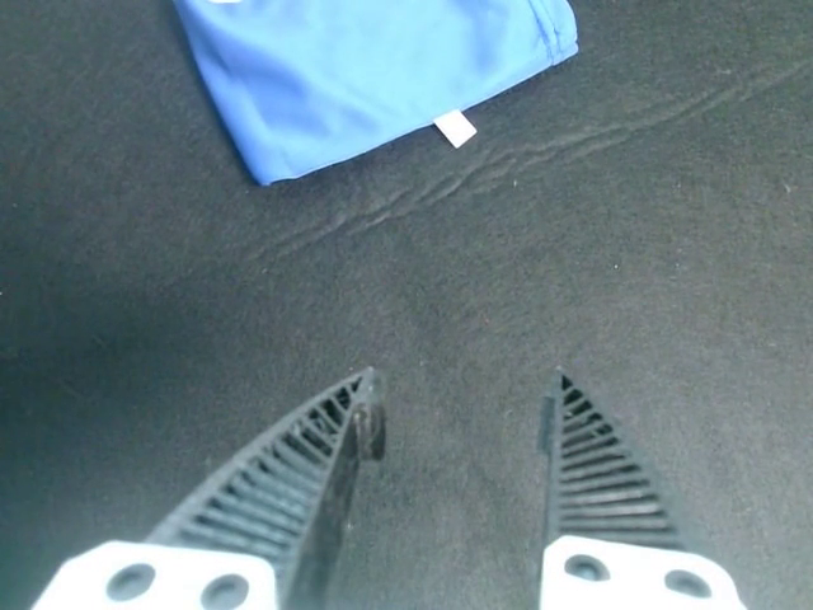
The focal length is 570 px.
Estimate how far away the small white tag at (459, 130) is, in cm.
28.5
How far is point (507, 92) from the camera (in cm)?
29.9
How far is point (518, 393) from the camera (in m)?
0.275
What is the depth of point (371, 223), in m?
0.286
